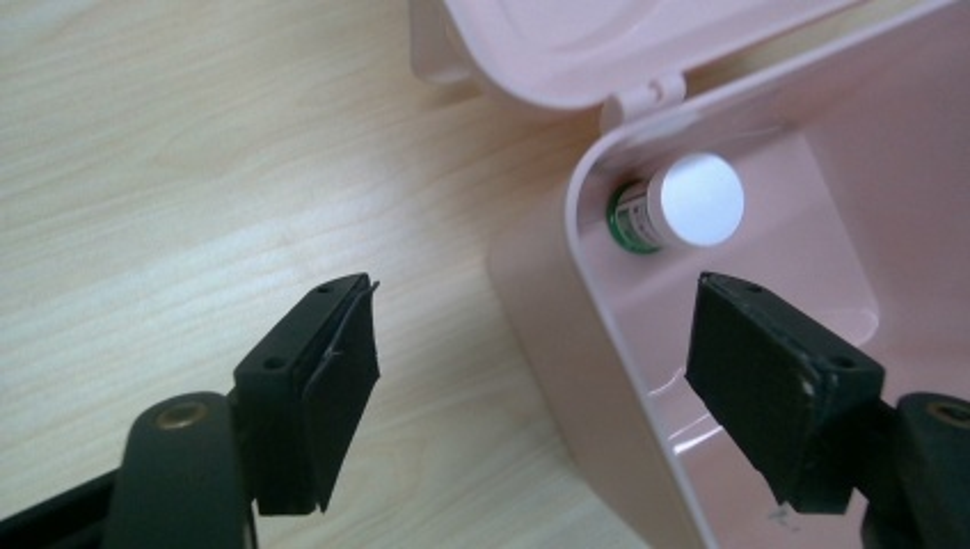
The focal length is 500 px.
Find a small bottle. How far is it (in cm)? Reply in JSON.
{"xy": [678, 211], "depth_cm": 20.7}
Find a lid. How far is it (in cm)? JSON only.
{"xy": [554, 53], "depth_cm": 15.0}
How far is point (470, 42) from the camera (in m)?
0.130
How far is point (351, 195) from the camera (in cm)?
23.7
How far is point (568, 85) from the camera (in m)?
0.138
